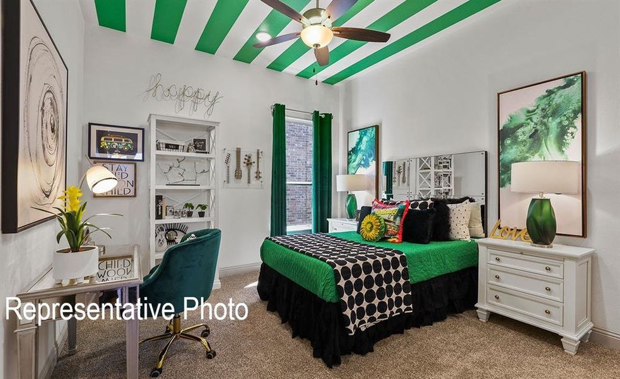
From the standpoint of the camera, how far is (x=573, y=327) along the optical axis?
7.11ft

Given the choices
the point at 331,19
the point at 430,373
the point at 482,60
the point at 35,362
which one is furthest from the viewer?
the point at 482,60

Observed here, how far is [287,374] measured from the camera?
1929 mm

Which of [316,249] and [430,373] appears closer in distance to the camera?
[430,373]

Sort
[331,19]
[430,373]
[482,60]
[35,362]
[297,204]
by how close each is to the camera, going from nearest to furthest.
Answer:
[35,362], [430,373], [331,19], [482,60], [297,204]

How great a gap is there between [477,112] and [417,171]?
96 cm

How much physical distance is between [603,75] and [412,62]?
2.05 meters

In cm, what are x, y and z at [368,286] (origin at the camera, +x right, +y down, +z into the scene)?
(44, 73, 221)

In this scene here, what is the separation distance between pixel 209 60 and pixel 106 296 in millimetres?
3366

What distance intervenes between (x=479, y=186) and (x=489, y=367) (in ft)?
6.07

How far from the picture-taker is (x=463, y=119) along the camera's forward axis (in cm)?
339

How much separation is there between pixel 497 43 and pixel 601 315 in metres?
2.68

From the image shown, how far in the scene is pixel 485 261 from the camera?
2707 mm

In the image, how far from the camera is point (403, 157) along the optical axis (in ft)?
13.5

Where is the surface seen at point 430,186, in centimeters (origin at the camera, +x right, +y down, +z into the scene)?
(150, -4, 364)

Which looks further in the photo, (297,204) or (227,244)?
(297,204)

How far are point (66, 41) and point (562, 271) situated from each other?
14.3 ft

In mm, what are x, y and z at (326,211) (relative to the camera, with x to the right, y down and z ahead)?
(275, 375, 4891)

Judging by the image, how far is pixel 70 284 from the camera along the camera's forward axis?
154 centimetres

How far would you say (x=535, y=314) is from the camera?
2.36m

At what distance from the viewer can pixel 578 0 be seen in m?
2.51

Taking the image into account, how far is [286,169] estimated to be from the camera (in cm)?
475

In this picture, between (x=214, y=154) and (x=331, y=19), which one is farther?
(x=214, y=154)
